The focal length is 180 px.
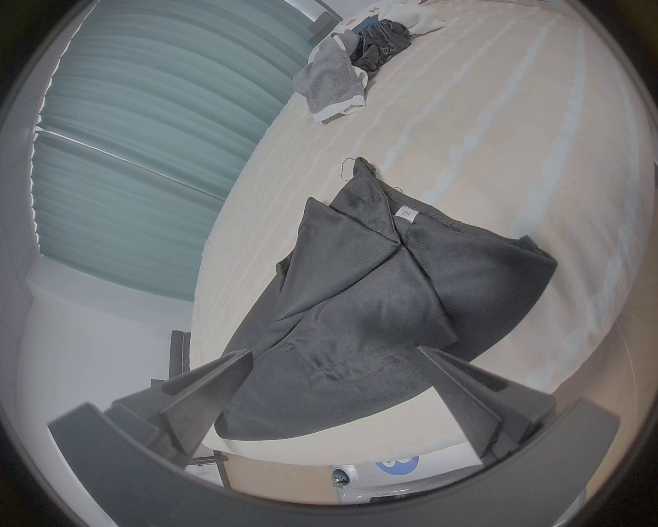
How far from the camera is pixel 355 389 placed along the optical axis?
0.411ft

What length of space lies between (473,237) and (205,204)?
188.7 centimetres

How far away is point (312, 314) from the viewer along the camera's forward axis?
18.2 centimetres

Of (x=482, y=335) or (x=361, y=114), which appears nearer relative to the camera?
(x=482, y=335)

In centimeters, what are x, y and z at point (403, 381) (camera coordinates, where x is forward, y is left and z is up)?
(10.5, -5.2, -8.1)

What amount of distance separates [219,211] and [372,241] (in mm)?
1820

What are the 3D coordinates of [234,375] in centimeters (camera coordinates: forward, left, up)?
(6.9, 4.4, -5.2)

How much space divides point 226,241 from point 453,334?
2.518 ft

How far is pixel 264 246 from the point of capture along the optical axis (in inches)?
13.88

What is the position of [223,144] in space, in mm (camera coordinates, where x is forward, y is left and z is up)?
(1143, 845, 962)

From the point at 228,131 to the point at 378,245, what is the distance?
1.623 m

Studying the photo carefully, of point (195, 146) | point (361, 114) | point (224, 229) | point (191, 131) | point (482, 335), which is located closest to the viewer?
point (482, 335)

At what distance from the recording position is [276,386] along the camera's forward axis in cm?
19.9

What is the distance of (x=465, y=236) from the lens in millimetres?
99

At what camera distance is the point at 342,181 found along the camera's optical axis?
22.3cm

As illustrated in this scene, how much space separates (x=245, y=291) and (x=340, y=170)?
11.92 inches

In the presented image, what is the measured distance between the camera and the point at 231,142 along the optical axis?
115.4 centimetres

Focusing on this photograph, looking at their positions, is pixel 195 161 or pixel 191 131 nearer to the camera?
pixel 191 131

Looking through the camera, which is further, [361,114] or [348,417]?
[361,114]

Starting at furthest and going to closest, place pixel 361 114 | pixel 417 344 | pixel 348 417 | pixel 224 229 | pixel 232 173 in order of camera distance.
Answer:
pixel 232 173 > pixel 224 229 > pixel 361 114 > pixel 348 417 > pixel 417 344

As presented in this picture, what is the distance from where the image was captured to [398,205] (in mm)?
151

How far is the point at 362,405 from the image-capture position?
11.9 cm

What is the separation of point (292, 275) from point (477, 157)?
0.225m
